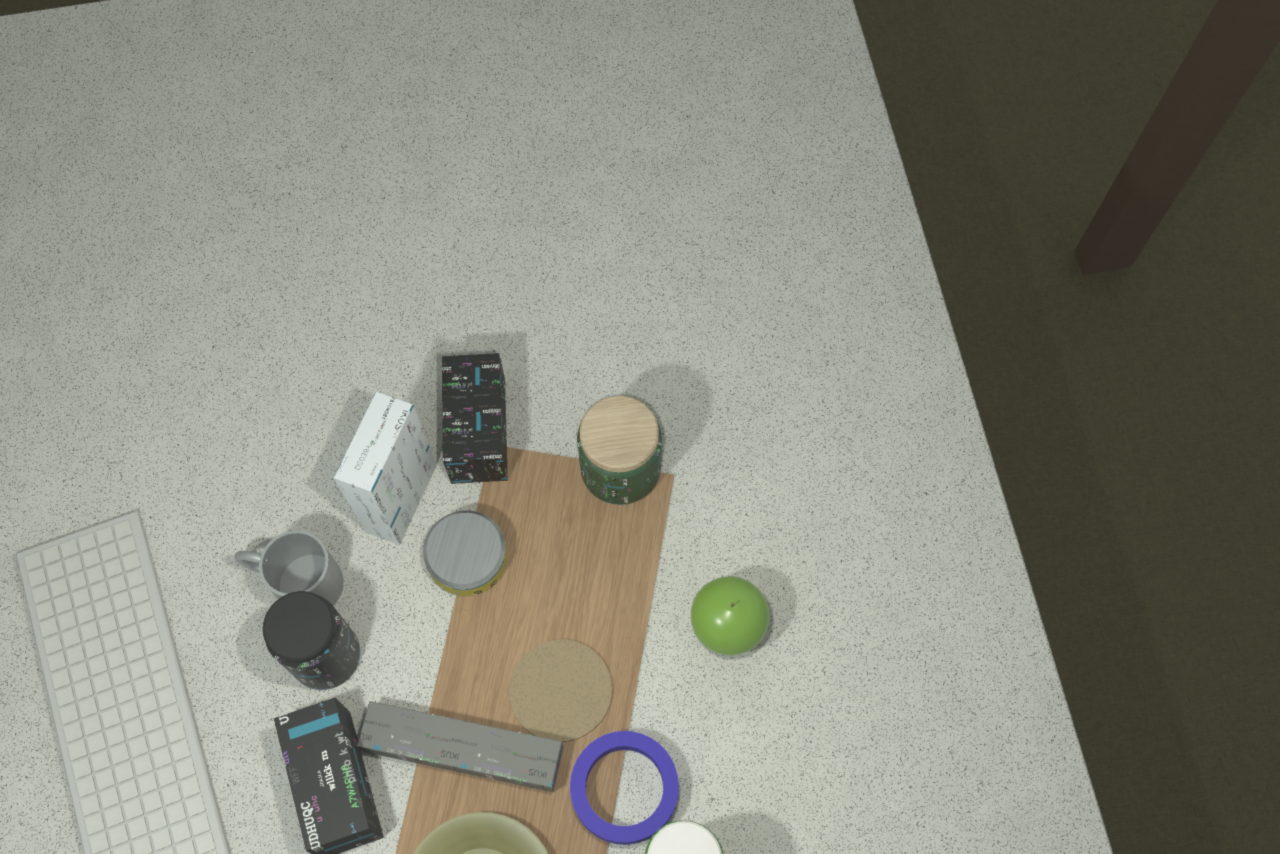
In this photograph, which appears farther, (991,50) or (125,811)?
(991,50)

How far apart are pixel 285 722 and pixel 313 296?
1.658ft

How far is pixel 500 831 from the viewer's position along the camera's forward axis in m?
1.336

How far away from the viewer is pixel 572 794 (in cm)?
133.8

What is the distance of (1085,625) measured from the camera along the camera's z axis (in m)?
2.226

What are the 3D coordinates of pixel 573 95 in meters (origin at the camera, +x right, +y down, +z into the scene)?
(-0.081, -0.404, 1.684)

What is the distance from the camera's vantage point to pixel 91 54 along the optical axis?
5.608 feet

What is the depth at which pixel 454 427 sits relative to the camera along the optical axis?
1437mm

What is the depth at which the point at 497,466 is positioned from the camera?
144.7 centimetres

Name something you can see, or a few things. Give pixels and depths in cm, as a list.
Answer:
- keyboard (119,694): 138.6 cm

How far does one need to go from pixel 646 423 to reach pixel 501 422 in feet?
0.524

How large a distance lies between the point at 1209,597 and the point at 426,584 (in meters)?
1.402

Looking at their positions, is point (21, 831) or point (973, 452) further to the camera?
point (973, 452)

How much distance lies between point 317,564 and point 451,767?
26.5 cm

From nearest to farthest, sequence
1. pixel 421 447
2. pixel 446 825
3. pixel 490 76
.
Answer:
1. pixel 446 825
2. pixel 421 447
3. pixel 490 76

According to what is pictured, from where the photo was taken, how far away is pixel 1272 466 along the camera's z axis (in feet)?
7.646

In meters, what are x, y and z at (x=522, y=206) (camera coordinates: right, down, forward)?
(-0.138, -0.259, 1.624)

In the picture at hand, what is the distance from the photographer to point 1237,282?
8.090ft
